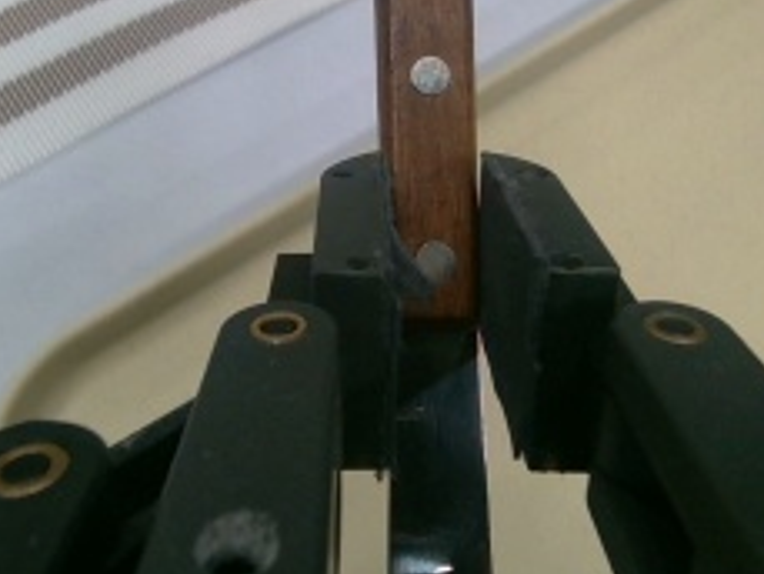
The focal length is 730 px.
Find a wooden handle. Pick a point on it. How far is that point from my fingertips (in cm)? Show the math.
Where the fingertips would meet: at (425, 220), depth ≈ 11.2 cm
Wooden handle: at (442, 81), depth ≈ 10.3 cm
Forward = object depth - fingertip depth = 10.3 - 11.2 = -0.9 cm
Right of the fingertips ≈ 0.2 cm
Down from the fingertips ≈ -2.0 cm
Distance = √(forward² + right² + down²) = √((-0.9)² + 0.2² + (-2.0)²) = 2.2 cm
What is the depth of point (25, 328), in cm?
16.9
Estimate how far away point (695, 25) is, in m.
0.229
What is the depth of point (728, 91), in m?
0.220
